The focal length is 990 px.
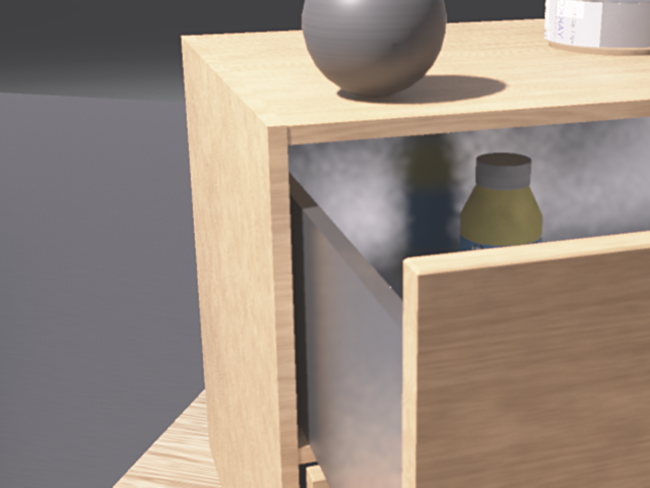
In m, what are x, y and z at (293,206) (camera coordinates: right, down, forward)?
(-0.014, -0.017, 0.446)

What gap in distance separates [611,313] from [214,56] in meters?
0.350

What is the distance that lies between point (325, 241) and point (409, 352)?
4.19 inches

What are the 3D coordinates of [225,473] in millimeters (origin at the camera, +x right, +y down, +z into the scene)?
(-68, 157, 685)

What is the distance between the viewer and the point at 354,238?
0.592m

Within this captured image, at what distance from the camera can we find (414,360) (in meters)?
0.291

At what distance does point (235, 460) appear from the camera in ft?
2.061

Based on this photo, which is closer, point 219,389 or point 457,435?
point 457,435

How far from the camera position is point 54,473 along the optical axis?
210.3 cm

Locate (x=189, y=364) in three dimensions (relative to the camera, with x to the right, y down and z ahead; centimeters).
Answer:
(-34.9, 31.0, 257.1)

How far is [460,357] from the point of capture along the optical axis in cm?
29.2

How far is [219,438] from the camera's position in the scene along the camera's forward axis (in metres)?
0.699

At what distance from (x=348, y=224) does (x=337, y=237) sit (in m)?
0.197

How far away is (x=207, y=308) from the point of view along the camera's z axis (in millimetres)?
689

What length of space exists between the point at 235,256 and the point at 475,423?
0.258 meters

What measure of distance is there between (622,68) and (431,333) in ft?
0.985

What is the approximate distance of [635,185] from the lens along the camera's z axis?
0.630 m

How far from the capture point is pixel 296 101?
46.1cm

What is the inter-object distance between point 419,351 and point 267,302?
173mm
